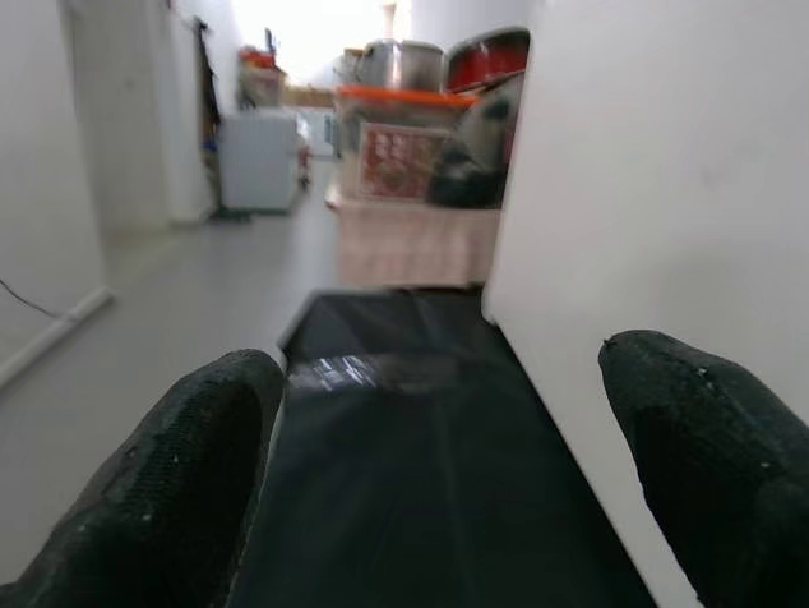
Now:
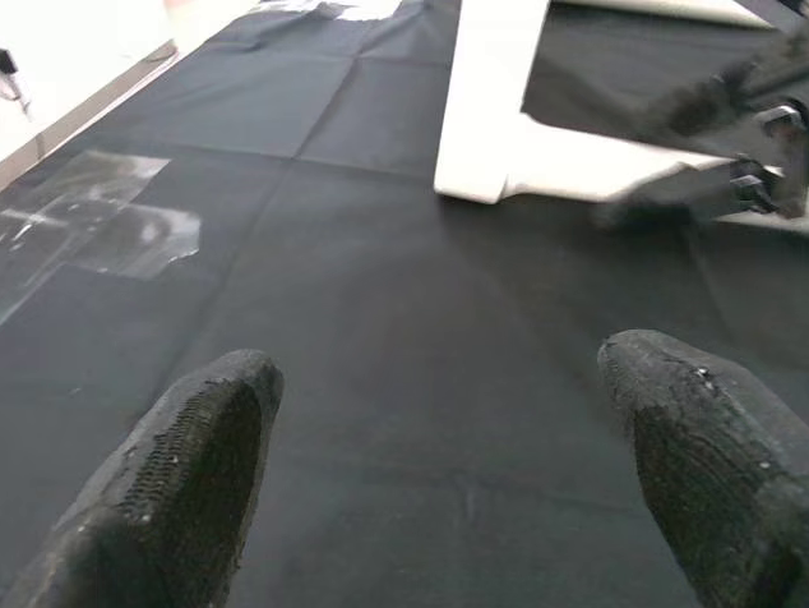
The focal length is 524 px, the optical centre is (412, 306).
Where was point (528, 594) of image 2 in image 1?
out of view
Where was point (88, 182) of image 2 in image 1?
out of view
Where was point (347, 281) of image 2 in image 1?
out of view
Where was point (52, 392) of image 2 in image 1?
out of view
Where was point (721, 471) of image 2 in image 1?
on the gripper
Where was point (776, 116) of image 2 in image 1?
out of view
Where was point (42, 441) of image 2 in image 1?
out of view
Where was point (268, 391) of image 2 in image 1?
on the gripper
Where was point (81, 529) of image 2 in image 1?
on the gripper
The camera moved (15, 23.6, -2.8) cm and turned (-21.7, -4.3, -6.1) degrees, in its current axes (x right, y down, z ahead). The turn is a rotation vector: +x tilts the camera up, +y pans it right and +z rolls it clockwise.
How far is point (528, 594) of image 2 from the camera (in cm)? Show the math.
Match in image 1: out of view, so can't triangulate
Depth by eye ≈ 19.8 cm
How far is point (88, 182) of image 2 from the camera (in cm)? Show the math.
Match in image 1: out of view, so can't triangulate
Depth by eye ≈ 37.0 cm
